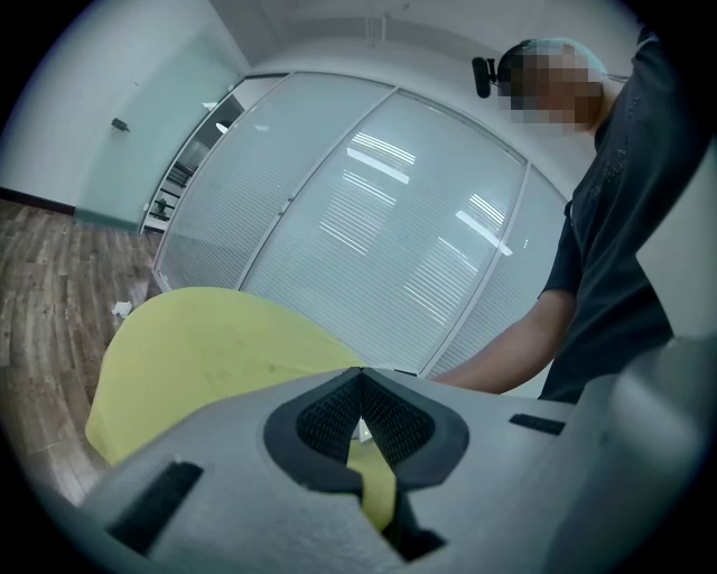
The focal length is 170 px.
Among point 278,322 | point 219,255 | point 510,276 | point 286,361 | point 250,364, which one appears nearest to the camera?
point 250,364

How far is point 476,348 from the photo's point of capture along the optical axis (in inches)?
29.75

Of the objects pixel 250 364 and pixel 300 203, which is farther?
pixel 300 203

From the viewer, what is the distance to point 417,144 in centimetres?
80.6

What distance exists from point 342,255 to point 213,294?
1.881ft

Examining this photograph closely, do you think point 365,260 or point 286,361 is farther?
point 365,260

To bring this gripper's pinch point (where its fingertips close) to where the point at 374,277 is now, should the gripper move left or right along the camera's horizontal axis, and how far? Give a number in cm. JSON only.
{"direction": "right", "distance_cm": 6.9}

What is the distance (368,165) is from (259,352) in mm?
1001

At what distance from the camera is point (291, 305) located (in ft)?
2.79

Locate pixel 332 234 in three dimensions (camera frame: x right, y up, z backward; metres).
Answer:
(-0.136, 0.256, -0.836)

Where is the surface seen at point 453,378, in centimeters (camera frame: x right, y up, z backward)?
(15.6, -15.4, -23.7)

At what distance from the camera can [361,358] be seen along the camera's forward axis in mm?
811

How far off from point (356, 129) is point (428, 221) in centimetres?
74.6

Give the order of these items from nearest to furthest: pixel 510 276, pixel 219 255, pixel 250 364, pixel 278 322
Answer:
pixel 250 364 → pixel 278 322 → pixel 510 276 → pixel 219 255

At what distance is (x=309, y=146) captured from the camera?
0.85 metres

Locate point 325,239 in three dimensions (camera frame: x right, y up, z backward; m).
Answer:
(-0.170, 0.234, -0.838)

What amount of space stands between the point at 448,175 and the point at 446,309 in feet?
2.45

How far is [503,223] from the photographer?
29.84 inches

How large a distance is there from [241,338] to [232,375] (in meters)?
0.13

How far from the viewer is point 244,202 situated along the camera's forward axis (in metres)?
0.87

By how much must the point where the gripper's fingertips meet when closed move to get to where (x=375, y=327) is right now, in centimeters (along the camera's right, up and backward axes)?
(7.6, -15.7, -70.0)

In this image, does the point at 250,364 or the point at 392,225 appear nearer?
the point at 250,364

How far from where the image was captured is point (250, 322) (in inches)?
18.51

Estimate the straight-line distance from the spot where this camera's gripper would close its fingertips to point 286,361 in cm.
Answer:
41.6

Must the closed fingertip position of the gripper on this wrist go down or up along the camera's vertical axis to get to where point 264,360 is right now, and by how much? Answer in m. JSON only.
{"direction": "down", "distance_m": 0.139}

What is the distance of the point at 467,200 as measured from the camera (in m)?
0.78

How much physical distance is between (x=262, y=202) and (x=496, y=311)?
57.05 inches
